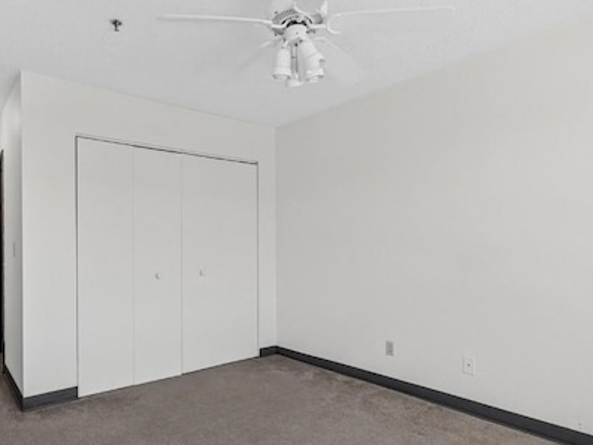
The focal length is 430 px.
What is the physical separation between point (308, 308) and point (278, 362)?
609mm

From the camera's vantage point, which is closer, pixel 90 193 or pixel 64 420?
pixel 64 420

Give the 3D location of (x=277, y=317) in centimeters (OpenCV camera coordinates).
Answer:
(-23, 100, 449)

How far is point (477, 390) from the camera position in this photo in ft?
9.95

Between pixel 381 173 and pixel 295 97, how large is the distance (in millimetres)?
951

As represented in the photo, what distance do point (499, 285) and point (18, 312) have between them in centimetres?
334

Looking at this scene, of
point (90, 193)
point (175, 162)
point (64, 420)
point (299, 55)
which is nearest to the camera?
point (299, 55)

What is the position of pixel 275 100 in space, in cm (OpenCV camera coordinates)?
(-20, -102, 375)

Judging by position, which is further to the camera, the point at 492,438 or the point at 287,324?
the point at 287,324

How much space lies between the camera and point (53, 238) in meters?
2.92

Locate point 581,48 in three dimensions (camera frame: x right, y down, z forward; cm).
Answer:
(154, -95, 272)

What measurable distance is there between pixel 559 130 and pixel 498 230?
0.66 metres

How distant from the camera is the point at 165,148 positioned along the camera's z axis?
12.0 feet

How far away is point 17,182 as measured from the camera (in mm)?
3003

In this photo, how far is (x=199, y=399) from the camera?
121 inches

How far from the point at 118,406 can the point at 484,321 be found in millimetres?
2553

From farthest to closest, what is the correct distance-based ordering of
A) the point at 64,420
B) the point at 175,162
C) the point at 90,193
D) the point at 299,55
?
1. the point at 175,162
2. the point at 90,193
3. the point at 64,420
4. the point at 299,55

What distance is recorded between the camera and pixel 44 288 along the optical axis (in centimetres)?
286

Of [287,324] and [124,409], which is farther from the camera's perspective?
[287,324]

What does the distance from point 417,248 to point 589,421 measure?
4.57 feet

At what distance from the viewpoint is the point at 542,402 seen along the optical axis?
277cm

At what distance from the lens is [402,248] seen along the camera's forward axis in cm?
346

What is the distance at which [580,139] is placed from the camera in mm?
2710
